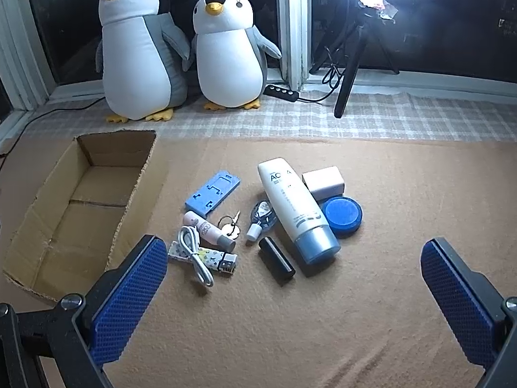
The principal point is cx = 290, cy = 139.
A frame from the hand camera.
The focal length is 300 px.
Question: Roughly where is the white AQUA tube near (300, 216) relative to the camera, in centimeters? Use x right, y down, z forward for the axes and give x, y, z.
Answer: (0.9, 7.0, 31.9)

